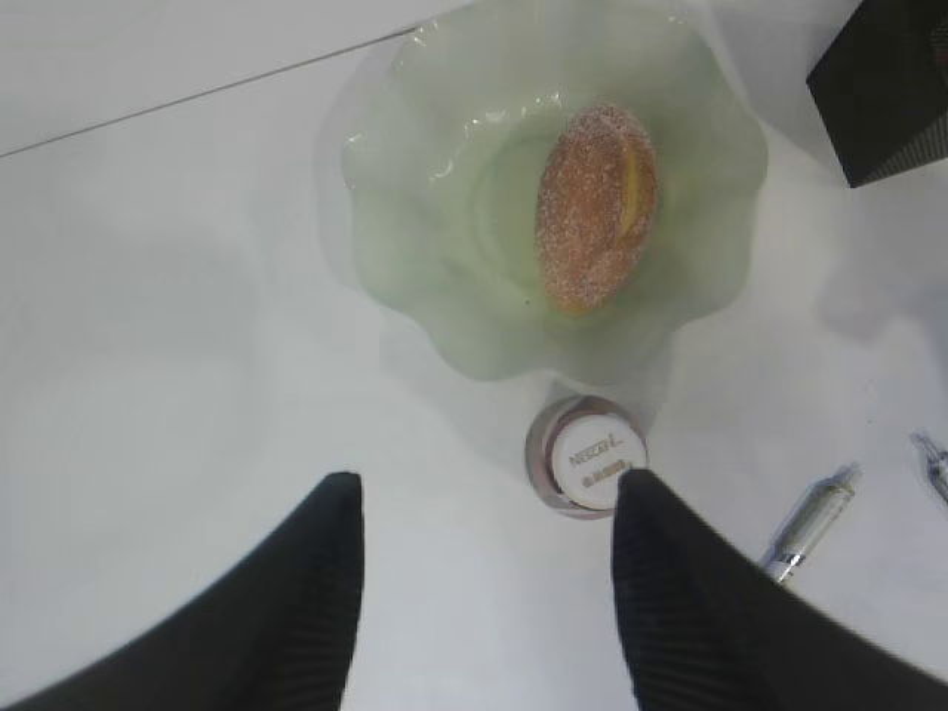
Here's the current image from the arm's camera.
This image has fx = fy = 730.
[INFO] hand move to the pen holder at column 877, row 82: Right: 0.193 m, up: 0.057 m, forward: 0.280 m.
